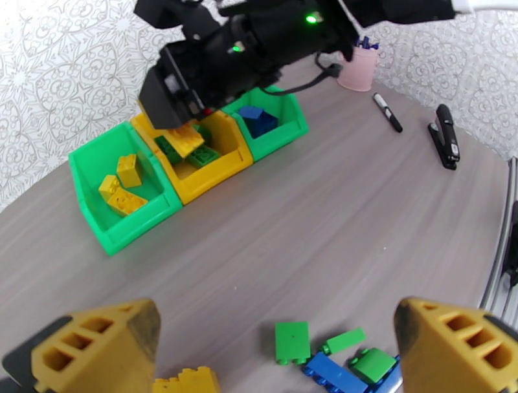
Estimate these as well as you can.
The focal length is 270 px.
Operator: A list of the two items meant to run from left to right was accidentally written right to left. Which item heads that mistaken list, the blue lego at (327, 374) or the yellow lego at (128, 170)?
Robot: the blue lego
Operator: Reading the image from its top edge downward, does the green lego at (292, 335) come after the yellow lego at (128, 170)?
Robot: yes
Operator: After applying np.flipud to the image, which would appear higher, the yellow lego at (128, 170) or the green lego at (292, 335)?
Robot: the green lego
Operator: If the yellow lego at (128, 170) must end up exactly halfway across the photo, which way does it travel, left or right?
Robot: right
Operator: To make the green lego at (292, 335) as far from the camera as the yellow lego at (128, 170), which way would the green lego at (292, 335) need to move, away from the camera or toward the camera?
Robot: away from the camera
